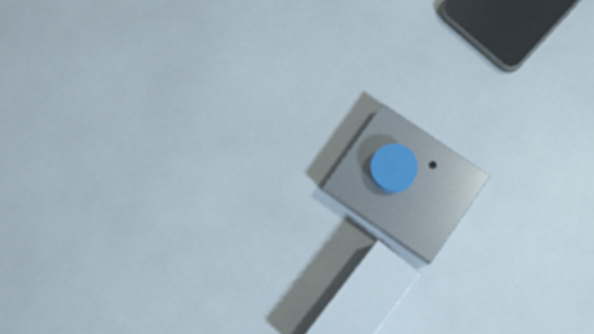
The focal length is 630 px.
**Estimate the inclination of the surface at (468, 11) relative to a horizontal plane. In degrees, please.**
0

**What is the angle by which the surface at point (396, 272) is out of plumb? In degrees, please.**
90

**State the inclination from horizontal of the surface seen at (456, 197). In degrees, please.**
0

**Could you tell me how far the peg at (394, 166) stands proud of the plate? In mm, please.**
12

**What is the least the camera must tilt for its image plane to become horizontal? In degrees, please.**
13

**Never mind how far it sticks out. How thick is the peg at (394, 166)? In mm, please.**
29

